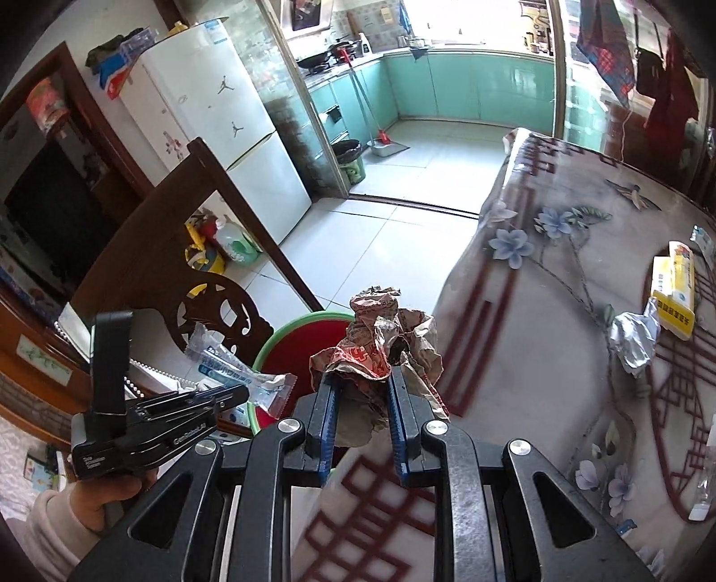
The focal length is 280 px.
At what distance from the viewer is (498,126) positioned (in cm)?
187.6

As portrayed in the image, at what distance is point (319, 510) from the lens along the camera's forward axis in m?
0.210

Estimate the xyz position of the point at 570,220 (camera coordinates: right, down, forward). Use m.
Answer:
(0.300, -0.116, 0.293)

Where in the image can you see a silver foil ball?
(633, 340)

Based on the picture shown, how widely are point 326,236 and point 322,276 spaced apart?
30.5cm

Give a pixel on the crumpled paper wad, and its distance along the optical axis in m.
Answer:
[385,349], 0.123 m

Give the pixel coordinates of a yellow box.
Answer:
[671,291]

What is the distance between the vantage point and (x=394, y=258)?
1339mm

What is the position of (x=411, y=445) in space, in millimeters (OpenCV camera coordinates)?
(15, 42, 73)

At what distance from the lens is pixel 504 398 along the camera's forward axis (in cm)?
21.5

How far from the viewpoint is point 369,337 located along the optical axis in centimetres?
13.0

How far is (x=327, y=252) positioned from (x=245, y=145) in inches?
30.26

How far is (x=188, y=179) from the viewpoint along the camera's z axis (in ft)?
1.171

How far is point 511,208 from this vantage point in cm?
33.3

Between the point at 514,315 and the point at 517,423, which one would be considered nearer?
the point at 517,423

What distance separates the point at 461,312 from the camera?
276 millimetres

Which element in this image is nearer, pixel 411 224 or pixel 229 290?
pixel 229 290

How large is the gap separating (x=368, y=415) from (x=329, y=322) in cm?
30.4

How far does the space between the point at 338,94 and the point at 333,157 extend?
0.630 metres

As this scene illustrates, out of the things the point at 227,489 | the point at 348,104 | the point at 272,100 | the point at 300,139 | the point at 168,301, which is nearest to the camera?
the point at 227,489
